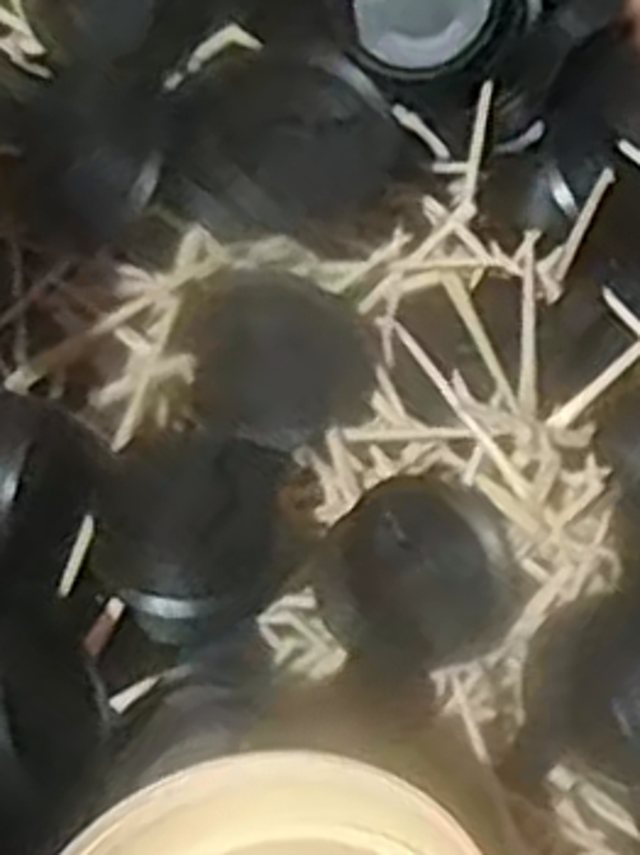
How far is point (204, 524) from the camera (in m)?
0.553
